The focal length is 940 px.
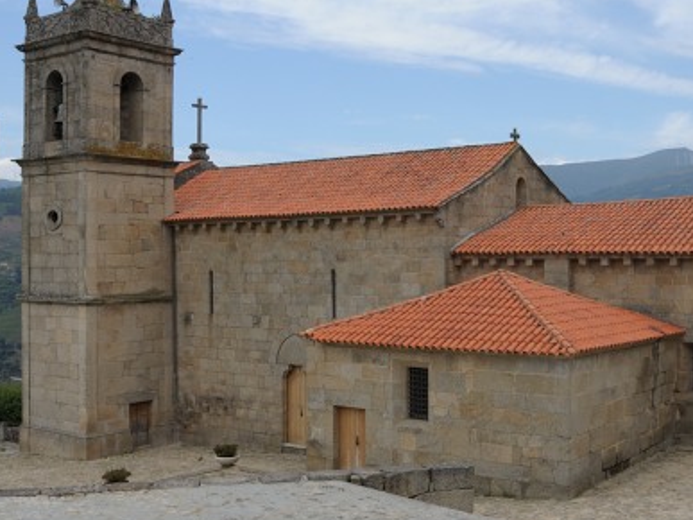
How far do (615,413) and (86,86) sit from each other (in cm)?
1530

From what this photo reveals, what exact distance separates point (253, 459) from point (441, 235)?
285 inches

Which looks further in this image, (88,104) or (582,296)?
(88,104)

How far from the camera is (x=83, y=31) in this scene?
938 inches

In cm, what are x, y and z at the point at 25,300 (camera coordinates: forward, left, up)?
(2538, 848, -106)

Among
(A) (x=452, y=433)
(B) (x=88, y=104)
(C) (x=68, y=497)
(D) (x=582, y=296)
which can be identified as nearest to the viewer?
(C) (x=68, y=497)

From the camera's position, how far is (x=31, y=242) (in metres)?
25.4

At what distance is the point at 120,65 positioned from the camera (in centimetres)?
2473

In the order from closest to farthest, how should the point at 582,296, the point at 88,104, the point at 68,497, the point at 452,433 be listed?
1. the point at 68,497
2. the point at 452,433
3. the point at 582,296
4. the point at 88,104

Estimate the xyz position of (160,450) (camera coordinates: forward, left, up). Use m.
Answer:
(25.10, 4.89, -5.02)

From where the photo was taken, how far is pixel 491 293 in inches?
705

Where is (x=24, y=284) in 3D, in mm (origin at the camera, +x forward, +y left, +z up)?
(25584, 8593, -640)

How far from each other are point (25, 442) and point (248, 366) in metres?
6.27

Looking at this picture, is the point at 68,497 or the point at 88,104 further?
the point at 88,104

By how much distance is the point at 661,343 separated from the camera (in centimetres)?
1819

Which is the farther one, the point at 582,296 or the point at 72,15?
the point at 72,15

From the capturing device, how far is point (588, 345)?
15.7m

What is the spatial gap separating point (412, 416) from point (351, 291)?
5548 mm

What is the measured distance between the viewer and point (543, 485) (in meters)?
15.3

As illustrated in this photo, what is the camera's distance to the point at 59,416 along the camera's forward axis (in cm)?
2446

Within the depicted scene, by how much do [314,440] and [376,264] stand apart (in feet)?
16.5

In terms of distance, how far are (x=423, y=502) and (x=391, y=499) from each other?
1.45 ft

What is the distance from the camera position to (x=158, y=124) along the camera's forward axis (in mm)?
25633
